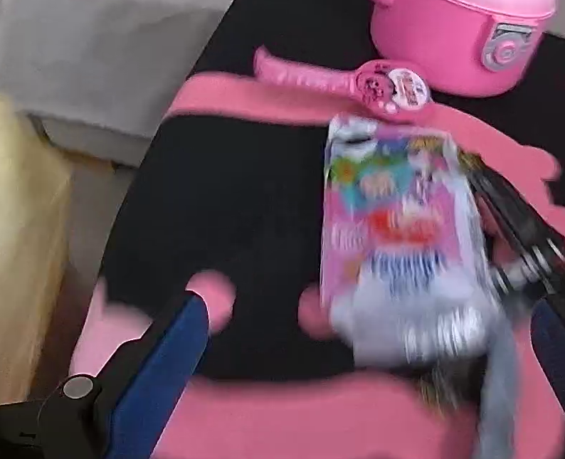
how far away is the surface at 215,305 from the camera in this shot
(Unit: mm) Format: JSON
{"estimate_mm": 166}
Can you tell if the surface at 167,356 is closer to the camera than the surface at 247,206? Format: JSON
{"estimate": true}
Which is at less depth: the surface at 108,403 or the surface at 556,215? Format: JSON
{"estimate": "surface at 108,403"}
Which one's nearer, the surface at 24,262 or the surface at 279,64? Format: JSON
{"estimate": "surface at 24,262"}
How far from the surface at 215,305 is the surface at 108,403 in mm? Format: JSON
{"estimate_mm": 91}
